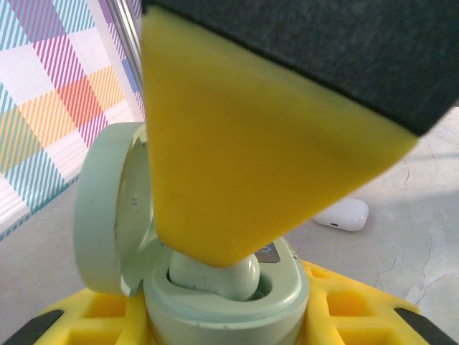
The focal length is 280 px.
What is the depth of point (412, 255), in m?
0.280
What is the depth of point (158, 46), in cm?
3.0
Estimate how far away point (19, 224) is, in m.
0.507
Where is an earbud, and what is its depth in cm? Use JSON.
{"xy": [215, 277], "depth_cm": 5.7}
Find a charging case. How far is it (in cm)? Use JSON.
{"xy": [229, 309], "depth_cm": 5.2}
